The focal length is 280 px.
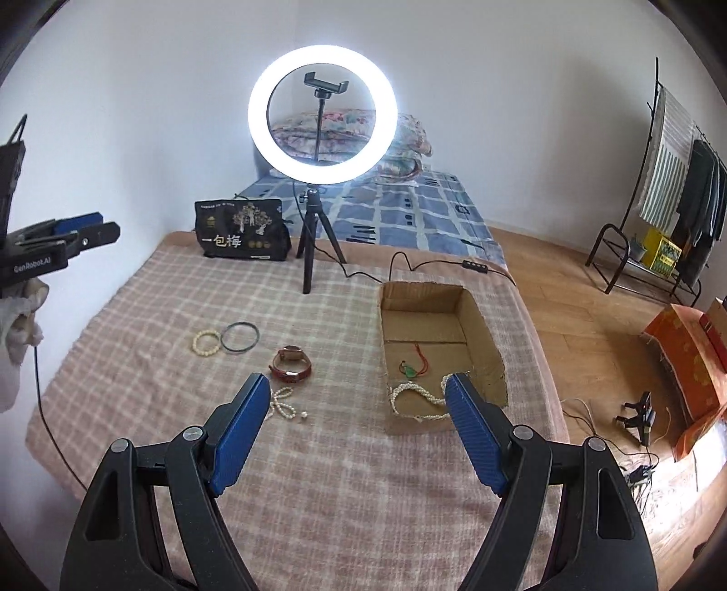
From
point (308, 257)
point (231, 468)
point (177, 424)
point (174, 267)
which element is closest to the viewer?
point (231, 468)

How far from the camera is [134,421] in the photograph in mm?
302

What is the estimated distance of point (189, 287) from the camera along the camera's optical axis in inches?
21.37

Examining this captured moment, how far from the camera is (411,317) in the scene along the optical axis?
513mm

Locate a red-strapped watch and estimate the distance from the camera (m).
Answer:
(291, 364), 0.423 m

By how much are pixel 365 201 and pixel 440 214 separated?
0.283 metres

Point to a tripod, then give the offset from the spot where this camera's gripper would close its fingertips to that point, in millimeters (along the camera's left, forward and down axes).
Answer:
[308, 261], offset (99, 423, -117)

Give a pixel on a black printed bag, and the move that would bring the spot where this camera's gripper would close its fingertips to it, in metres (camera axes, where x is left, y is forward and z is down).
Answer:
(241, 237), offset (0.272, 0.472, -0.188)

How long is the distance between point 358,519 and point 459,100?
179.6 cm

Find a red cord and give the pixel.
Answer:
(411, 368)

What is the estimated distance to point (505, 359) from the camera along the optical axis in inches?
17.40

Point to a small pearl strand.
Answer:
[282,405]

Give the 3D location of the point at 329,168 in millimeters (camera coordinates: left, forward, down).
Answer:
(50, 451, -233)

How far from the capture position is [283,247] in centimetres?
62.0

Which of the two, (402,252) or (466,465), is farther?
(402,252)

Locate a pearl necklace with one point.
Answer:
(416, 396)

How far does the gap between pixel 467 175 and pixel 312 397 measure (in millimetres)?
1639

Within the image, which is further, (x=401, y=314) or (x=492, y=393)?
(x=401, y=314)

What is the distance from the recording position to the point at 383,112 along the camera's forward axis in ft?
1.189

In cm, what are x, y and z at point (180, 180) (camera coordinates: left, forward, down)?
(55.0, 68.0, -37.6)

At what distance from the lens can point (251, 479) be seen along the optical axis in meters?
0.280

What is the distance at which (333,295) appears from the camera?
1.818 ft

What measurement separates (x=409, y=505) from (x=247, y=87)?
54.85 inches
